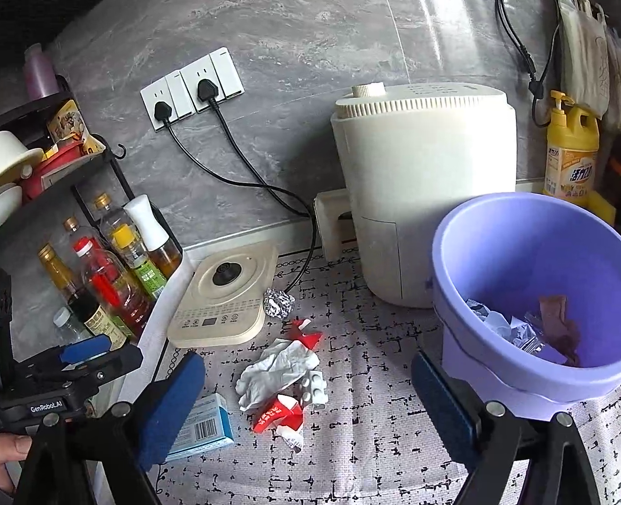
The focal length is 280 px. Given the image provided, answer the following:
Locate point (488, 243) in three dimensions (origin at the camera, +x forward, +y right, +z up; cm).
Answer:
(23.0, 17.2, 1.1)

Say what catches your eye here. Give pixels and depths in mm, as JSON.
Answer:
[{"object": "cream induction plate", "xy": [224, 299], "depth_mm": 429}, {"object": "purple bucket", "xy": [542, 290], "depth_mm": 226}, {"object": "crumpled white tissue", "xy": [276, 365], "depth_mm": 318}, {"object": "white blister pack", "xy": [314, 388], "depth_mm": 272}, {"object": "foil ball", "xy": [277, 303], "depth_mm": 377}, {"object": "blue-white box", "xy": [204, 426], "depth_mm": 256}]

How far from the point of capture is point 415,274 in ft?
0.98

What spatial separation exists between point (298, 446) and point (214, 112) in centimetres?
48.8

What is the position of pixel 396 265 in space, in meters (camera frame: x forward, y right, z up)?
(0.305, 0.097, -0.014)

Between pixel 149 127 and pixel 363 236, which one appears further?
pixel 149 127

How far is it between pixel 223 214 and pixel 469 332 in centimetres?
48.4

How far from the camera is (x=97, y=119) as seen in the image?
388 millimetres

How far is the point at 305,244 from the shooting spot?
531 millimetres

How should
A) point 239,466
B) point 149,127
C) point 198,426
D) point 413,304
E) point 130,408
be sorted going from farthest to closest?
point 149,127, point 413,304, point 198,426, point 239,466, point 130,408

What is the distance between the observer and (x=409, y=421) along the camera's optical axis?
231mm

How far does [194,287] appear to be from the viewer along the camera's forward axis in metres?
0.48

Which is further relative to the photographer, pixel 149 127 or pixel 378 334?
pixel 149 127

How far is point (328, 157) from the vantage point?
457 millimetres

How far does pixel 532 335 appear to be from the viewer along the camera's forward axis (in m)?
0.19

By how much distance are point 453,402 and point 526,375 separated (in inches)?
2.55

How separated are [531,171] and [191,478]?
0.76 meters

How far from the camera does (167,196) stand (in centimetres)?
49.9
